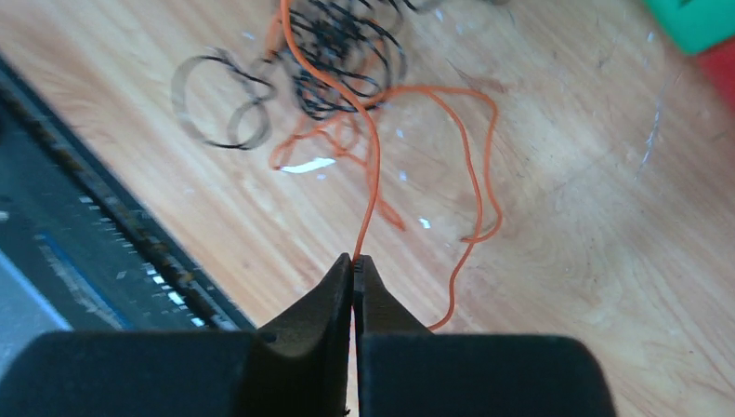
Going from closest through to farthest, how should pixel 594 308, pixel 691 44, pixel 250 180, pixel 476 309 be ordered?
pixel 691 44, pixel 594 308, pixel 476 309, pixel 250 180

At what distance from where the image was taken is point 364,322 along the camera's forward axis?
82 mm

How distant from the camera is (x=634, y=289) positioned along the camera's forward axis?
0.18 m

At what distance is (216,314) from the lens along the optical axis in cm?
28.2

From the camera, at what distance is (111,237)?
29.3 centimetres

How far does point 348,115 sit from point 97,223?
219 millimetres

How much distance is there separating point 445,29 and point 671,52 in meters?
0.09

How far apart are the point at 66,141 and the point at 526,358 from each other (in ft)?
1.16

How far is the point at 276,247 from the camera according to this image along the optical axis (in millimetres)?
242

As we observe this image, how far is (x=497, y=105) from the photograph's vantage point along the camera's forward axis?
6.95 inches

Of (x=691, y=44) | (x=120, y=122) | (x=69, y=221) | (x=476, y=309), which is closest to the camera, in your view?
(x=691, y=44)

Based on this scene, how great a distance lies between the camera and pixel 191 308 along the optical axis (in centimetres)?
28.9

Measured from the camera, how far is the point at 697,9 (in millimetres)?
115

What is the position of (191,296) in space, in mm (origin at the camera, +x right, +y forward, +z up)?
(-125, 285, -63)

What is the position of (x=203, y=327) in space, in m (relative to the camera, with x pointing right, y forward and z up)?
(-0.117, 0.287, -0.085)

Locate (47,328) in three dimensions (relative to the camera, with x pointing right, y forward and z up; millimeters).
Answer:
(-281, 350, -105)

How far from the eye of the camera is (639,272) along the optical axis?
17.4 cm

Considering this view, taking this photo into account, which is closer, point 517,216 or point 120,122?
point 517,216

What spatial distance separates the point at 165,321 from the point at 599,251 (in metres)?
0.29

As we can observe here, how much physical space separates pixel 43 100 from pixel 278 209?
202 millimetres

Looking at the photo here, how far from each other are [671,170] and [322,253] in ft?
0.56

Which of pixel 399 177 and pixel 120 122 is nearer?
pixel 399 177

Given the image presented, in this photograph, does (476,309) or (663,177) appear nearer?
(663,177)
